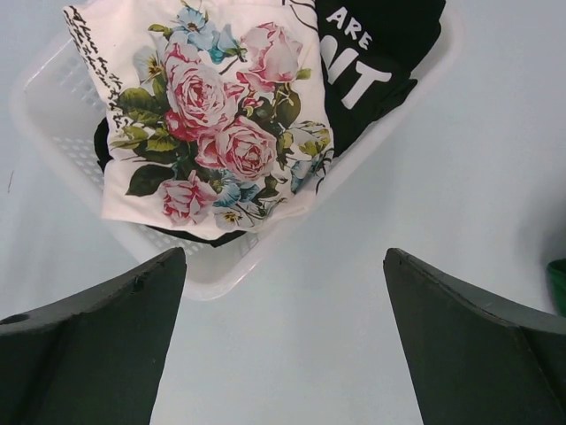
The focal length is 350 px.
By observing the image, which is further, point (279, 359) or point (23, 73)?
point (279, 359)

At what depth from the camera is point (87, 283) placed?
15.63 inches

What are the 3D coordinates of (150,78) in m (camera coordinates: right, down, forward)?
(-0.121, -0.122, 0.306)

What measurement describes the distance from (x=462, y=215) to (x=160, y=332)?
0.377 metres

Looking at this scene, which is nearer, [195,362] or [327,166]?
[327,166]

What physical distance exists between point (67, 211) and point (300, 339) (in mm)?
307

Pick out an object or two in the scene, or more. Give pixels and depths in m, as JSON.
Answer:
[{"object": "floral tee", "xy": [213, 133], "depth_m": 0.295}, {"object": "basket", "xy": [213, 282], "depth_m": 0.299}, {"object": "lettered black tee", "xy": [371, 62], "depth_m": 0.310}]

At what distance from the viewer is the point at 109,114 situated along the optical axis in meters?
0.324

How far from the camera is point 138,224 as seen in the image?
305mm

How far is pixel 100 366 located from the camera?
82 mm

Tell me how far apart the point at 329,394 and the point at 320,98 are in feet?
1.031

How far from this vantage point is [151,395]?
113 millimetres

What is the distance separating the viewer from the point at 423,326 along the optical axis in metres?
0.109

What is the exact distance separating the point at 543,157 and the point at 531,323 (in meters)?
0.427

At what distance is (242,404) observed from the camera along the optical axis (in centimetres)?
39.3

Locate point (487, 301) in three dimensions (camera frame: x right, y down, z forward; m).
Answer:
(0.051, 0.022, 0.087)

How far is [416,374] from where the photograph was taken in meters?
0.115

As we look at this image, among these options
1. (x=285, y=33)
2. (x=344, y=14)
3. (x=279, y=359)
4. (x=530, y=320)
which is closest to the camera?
(x=530, y=320)
